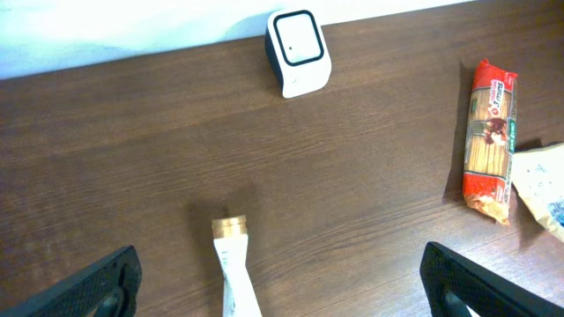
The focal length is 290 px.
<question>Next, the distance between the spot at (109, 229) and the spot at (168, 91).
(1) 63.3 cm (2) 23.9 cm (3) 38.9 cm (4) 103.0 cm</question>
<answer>2</answer>
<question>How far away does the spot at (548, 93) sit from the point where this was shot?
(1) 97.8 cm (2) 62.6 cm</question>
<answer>2</answer>
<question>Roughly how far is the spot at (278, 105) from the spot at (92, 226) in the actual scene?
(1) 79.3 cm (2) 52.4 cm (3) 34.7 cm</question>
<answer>3</answer>
